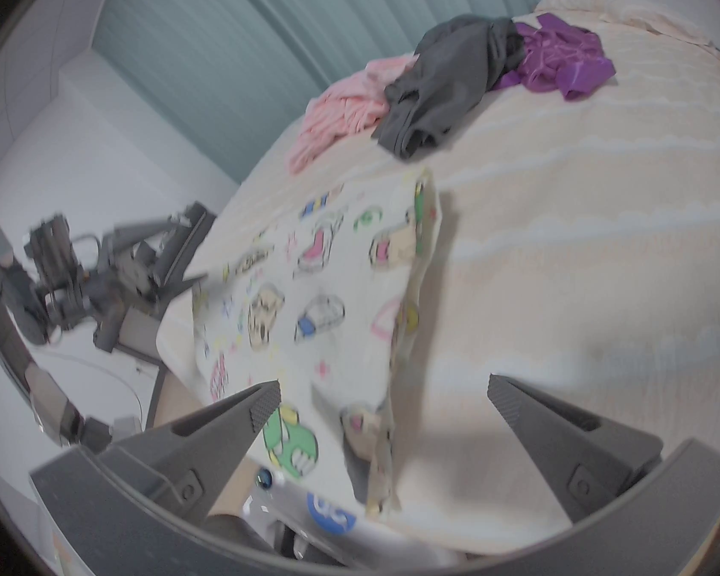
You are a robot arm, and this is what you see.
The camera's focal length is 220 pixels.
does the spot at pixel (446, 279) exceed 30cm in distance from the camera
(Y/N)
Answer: N
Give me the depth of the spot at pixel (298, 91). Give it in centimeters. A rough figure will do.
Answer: about 127cm
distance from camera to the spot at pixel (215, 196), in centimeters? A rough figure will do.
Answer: about 204cm
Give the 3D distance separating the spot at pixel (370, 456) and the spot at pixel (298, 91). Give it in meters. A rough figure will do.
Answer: about 1.99m
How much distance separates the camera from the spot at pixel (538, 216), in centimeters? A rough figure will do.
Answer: about 11cm
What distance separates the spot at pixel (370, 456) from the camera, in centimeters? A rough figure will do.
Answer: about 9cm
